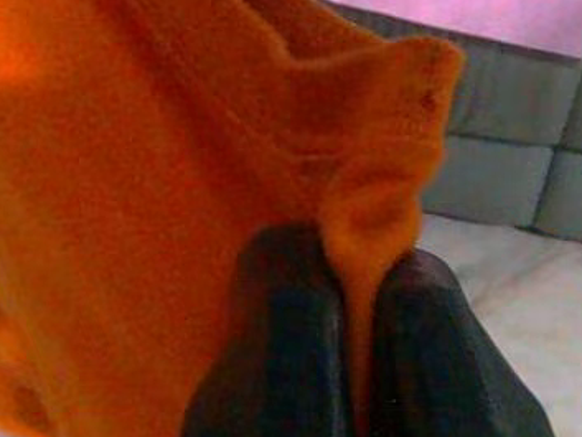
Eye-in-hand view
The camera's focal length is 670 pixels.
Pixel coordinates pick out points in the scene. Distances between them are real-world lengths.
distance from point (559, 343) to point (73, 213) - 89.9 cm
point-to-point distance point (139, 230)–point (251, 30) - 3.7 cm
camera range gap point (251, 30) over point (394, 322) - 2.7 cm
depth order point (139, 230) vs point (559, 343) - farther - Point (559, 343)
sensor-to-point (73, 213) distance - 11.5 cm
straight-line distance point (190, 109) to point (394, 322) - 5.2 cm
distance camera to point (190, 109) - 10.4 cm
